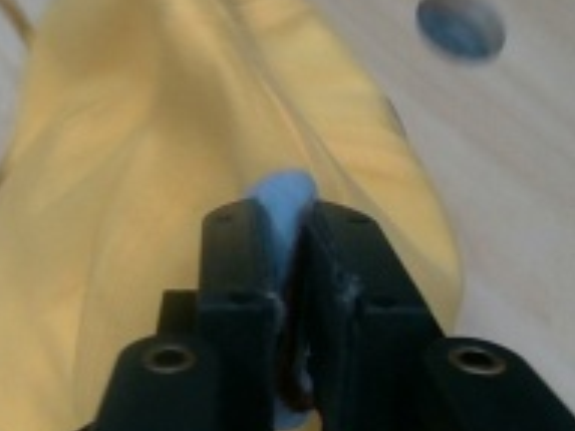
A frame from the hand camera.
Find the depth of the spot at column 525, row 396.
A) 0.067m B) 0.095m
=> A
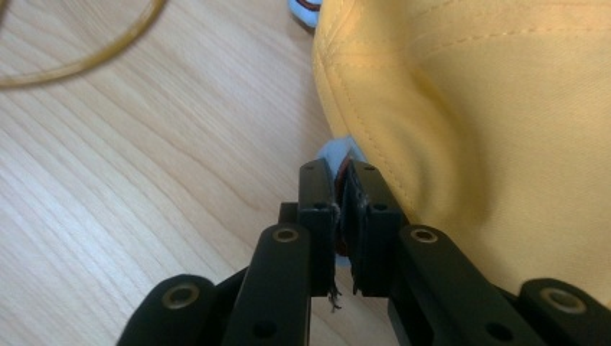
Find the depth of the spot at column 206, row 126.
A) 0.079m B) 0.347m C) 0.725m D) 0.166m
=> D
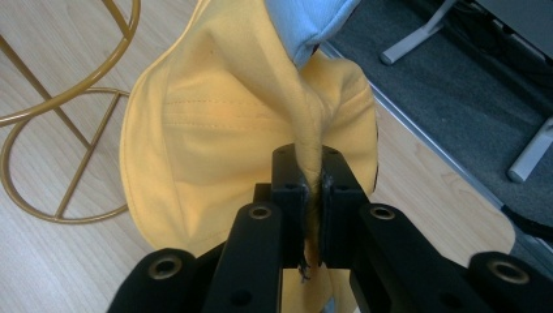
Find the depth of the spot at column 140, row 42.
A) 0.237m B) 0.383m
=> B
